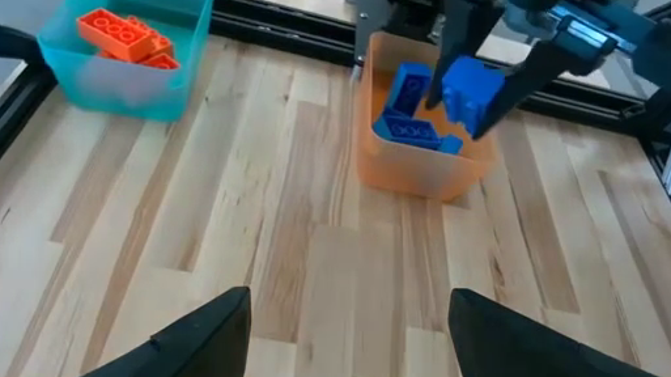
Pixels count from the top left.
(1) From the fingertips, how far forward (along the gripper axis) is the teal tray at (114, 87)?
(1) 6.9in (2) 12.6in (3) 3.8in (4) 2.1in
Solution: (2)
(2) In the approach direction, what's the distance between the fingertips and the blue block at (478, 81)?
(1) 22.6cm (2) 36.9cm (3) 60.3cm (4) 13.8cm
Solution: (1)
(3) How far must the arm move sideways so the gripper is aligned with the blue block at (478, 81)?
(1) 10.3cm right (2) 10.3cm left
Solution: (1)
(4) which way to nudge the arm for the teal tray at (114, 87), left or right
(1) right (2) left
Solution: (2)
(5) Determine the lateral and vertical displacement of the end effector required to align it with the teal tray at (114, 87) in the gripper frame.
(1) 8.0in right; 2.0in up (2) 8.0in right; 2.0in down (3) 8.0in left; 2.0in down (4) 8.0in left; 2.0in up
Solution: (4)
